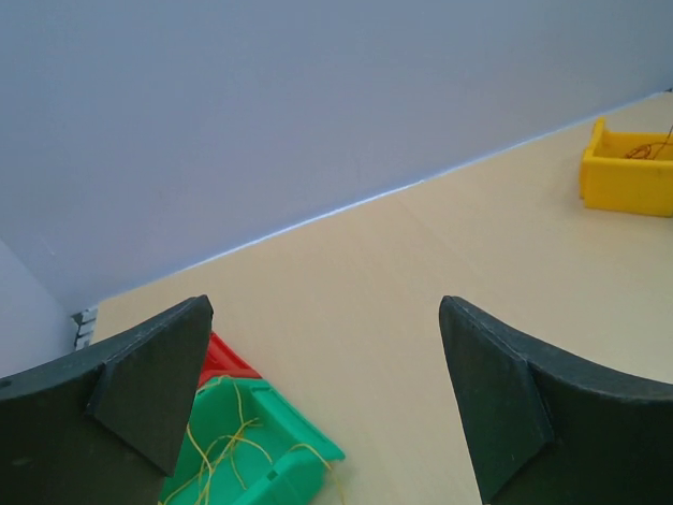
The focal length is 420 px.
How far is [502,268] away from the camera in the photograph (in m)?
0.51

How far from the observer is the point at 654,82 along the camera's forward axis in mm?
804

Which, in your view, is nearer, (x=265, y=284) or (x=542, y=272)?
(x=542, y=272)

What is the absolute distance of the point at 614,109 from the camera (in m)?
0.79

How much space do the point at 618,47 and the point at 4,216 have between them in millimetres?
1008

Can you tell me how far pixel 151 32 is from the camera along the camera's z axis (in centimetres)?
50.5

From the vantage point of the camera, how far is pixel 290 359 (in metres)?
0.47

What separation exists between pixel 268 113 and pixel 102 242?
12.25 inches

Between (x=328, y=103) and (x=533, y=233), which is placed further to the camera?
(x=328, y=103)

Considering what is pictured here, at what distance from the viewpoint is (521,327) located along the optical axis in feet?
1.44

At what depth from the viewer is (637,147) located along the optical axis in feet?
2.05

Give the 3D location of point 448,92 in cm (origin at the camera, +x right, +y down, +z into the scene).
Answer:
(18.0, -25.6, 67.4)

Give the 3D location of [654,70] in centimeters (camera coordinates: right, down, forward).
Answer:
(60.3, -34.5, 78.8)

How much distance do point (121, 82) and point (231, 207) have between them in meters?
0.22

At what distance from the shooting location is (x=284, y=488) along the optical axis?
30.2cm

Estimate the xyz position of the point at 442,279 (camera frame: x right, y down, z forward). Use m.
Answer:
(0.131, 0.034, 0.517)

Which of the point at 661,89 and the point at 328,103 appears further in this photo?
the point at 661,89

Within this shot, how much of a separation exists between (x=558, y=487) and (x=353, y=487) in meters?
0.31

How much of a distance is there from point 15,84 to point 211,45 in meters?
0.23

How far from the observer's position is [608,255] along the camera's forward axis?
19.47 inches

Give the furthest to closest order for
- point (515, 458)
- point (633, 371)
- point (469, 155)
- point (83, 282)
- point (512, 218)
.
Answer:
point (469, 155) → point (83, 282) → point (512, 218) → point (633, 371) → point (515, 458)

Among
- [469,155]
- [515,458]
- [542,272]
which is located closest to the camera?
[515,458]

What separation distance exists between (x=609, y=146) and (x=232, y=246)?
2.021 ft
